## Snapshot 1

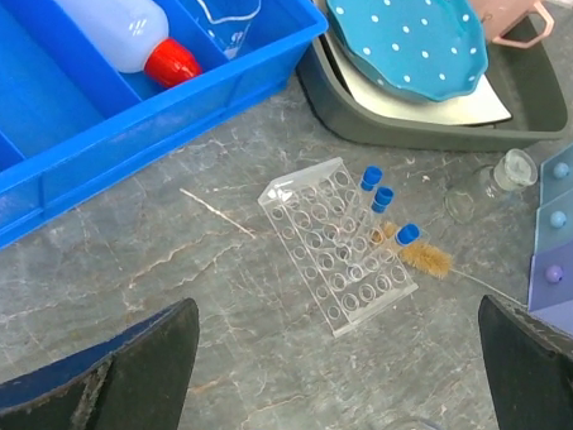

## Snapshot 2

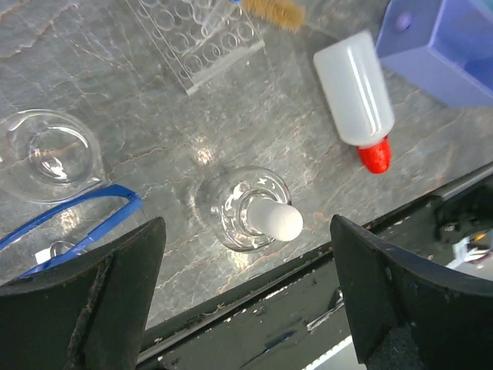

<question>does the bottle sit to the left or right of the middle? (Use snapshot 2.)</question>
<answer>Right.</answer>
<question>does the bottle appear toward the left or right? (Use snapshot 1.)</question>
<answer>Right.</answer>
